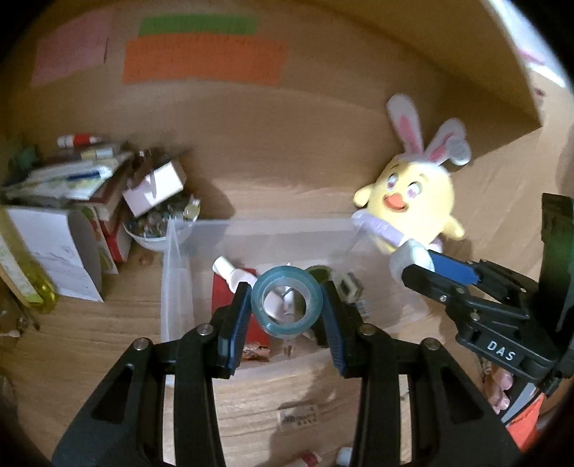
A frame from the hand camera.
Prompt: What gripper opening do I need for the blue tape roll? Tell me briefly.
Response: 3.8 centimetres or so.

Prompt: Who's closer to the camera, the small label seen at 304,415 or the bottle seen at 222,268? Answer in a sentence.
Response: The small label is closer.

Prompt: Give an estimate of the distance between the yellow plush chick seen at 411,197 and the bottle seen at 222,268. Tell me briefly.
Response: Around 28.5 centimetres.

